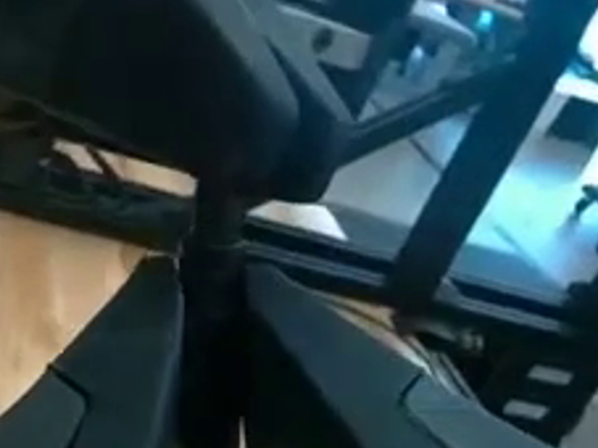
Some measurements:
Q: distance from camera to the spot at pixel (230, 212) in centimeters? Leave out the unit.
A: 9.8
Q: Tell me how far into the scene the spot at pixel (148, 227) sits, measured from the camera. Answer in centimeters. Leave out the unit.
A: 66.3
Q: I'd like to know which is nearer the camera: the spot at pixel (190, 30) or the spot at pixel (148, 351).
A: spot at pixel (148, 351)
